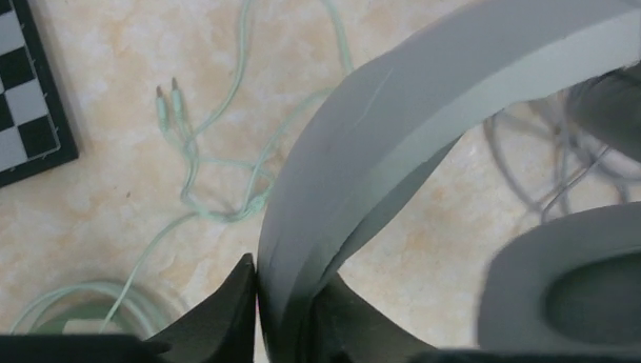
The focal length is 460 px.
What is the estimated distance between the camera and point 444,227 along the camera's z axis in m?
0.435

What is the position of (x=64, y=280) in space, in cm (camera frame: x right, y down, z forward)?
(-26.1, 10.1, 44.0)

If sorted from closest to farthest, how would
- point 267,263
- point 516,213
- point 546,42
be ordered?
1. point 546,42
2. point 267,263
3. point 516,213

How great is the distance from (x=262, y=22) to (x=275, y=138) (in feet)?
0.370

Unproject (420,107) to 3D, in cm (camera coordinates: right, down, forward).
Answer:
(1.8, -1.3, 8.5)

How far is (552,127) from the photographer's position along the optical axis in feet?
1.430

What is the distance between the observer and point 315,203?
0.096m

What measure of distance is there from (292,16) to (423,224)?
23.5 centimetres

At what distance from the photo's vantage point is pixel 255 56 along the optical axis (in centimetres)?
44.2

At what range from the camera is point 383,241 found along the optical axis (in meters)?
0.436

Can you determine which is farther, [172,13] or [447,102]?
[172,13]

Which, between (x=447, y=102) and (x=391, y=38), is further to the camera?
(x=391, y=38)

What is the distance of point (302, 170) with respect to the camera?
0.106 metres

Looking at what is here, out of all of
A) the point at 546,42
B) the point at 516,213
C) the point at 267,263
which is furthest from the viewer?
the point at 516,213

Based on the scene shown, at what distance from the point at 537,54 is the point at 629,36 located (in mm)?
17

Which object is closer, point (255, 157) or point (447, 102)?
point (447, 102)

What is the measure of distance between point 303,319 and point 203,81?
38.0 cm

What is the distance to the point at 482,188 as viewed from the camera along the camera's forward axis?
436 millimetres

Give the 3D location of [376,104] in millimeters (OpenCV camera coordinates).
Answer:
(11, -15, 94)

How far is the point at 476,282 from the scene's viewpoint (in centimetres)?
43.3

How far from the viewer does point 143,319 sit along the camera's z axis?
17.19 inches

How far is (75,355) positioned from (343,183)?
6.2cm

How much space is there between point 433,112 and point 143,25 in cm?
43.6
